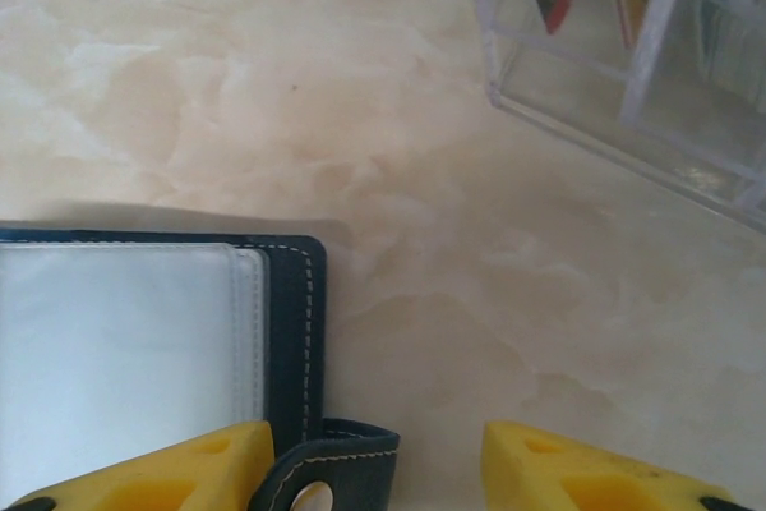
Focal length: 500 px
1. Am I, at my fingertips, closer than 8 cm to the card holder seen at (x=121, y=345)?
yes
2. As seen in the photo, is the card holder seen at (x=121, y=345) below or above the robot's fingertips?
above
